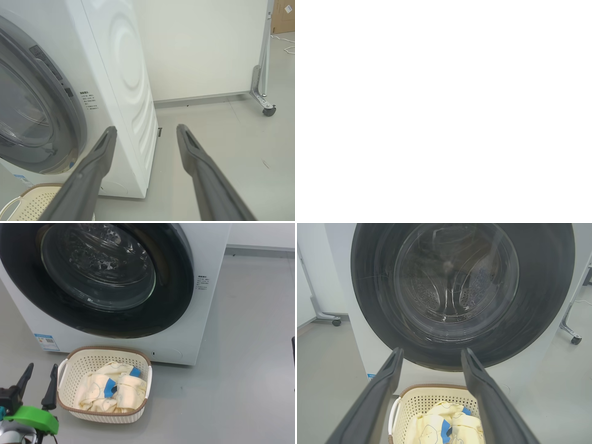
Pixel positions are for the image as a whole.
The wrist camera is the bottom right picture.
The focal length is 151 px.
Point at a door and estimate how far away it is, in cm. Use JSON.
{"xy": [542, 284], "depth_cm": 31.9}
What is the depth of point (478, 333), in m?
0.42
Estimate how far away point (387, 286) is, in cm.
37.7
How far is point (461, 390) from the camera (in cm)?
50.5
